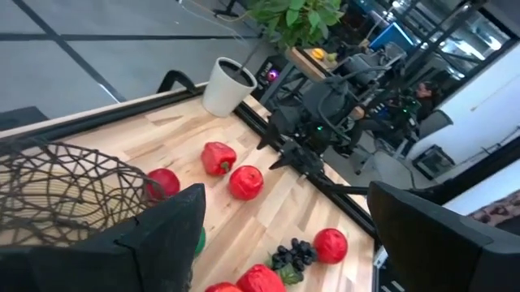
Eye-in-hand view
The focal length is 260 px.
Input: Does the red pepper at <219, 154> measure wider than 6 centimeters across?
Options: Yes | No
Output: Yes
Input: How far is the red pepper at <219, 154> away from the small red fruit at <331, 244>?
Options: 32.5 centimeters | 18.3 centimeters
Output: 32.5 centimeters
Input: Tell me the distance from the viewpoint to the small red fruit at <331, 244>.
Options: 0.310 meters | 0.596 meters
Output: 0.596 meters
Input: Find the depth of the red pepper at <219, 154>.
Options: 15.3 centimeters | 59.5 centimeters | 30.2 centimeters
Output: 59.5 centimeters
